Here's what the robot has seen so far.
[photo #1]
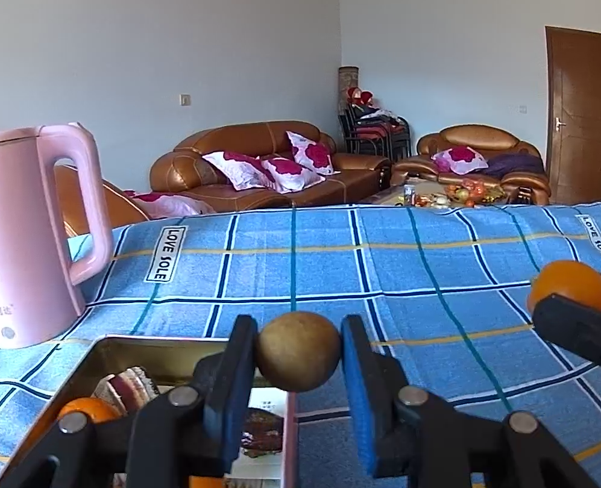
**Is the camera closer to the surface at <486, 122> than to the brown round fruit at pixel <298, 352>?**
Nope.

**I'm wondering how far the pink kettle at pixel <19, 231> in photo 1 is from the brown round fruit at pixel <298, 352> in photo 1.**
roughly 1.1 feet

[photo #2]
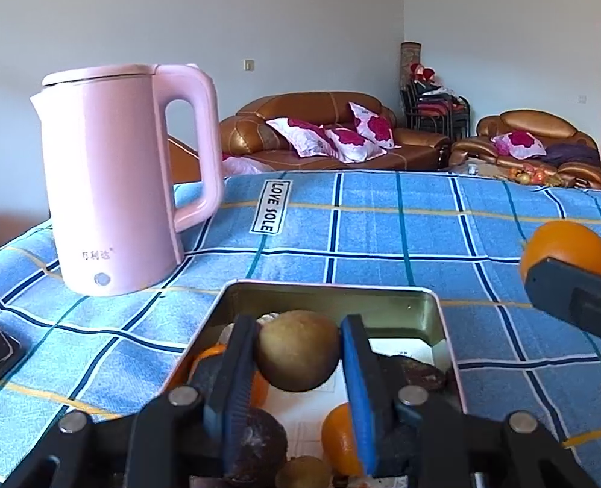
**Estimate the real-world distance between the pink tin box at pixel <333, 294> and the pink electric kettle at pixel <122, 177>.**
About 0.7 feet apart.

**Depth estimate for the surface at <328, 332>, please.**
0.4 feet from the camera.

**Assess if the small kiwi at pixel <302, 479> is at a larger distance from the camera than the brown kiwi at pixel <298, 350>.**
Yep.

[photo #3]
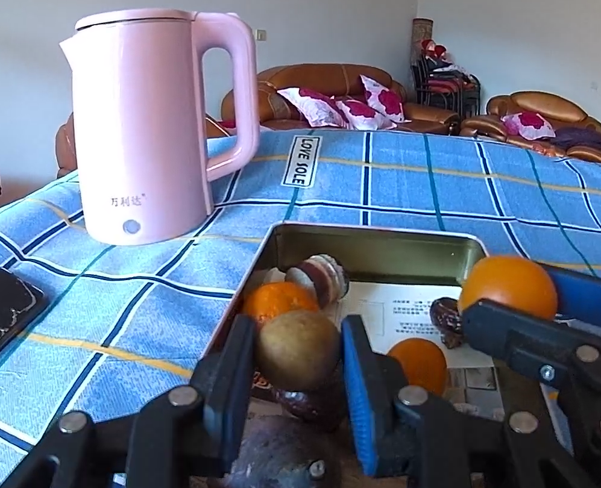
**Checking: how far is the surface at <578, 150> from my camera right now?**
8.2 feet, roughly.

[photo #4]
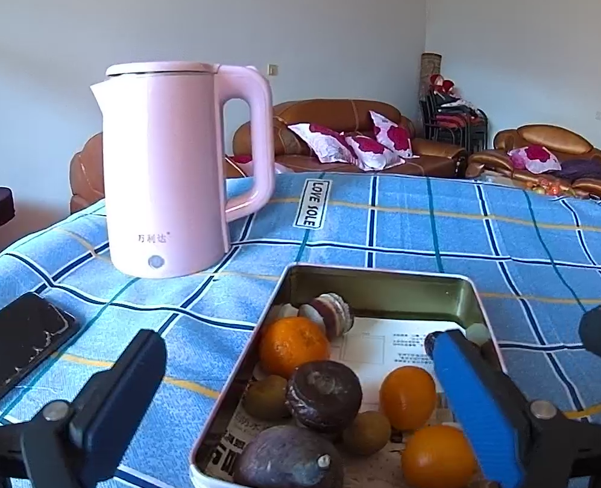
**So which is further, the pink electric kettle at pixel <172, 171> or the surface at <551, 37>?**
That would be the surface at <551, 37>.

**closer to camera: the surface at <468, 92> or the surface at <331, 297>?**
I'd say the surface at <331, 297>.

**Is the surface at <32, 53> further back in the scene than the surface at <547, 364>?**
Yep.

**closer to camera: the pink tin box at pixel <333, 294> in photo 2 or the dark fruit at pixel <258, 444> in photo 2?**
It's the dark fruit.

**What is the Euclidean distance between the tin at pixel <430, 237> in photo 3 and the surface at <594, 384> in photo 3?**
Around 0.6 feet, point to point.

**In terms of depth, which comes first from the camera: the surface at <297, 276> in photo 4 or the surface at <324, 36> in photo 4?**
The surface at <297, 276> in photo 4 sits closer.

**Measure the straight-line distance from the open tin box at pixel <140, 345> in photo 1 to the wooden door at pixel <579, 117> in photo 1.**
They're about 14.9 feet apart.

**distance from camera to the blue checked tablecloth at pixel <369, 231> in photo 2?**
I'd estimate 1.3 feet.

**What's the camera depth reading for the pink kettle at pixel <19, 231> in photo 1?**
Approximately 0.9 feet.

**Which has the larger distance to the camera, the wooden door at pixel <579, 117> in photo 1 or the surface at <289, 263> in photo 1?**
The wooden door at pixel <579, 117> in photo 1.

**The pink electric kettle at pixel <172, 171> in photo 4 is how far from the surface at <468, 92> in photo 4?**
Looks like 14.7 feet.

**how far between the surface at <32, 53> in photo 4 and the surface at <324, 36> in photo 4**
roughly 7.8 feet

